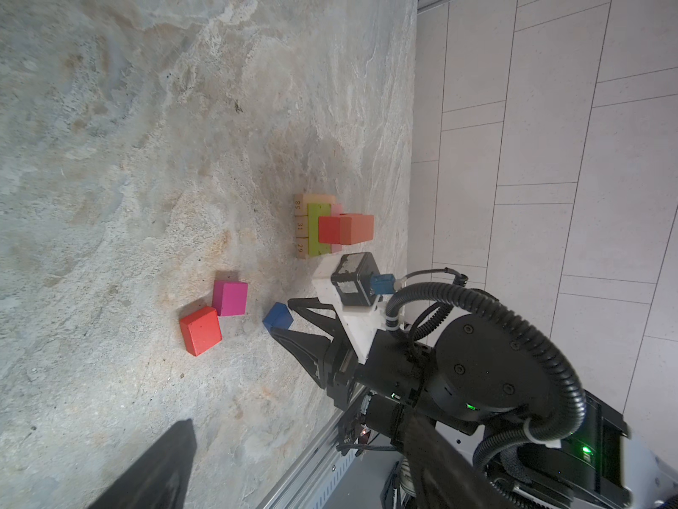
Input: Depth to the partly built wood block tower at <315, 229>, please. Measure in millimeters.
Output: 351 millimeters
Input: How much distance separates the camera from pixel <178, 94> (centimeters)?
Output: 21.7 centimeters
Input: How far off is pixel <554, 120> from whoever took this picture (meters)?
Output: 0.639 meters
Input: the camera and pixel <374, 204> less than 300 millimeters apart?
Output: No
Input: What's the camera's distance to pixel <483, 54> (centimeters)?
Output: 67.2 centimeters
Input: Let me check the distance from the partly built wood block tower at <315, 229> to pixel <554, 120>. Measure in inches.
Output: 22.6 inches
